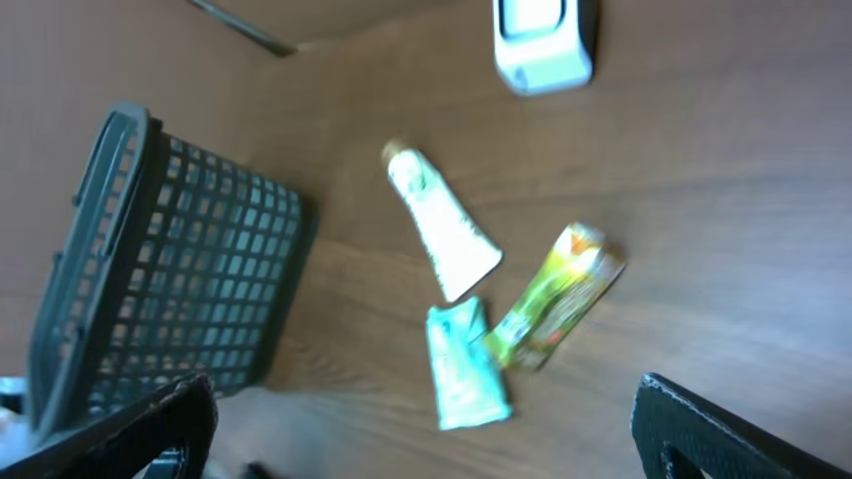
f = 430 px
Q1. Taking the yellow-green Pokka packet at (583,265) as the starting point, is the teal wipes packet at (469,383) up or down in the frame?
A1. down

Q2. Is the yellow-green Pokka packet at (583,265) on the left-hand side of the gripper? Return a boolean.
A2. False

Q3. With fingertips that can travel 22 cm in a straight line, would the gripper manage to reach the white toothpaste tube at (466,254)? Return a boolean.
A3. False

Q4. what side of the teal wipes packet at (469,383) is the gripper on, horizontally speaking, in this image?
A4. left

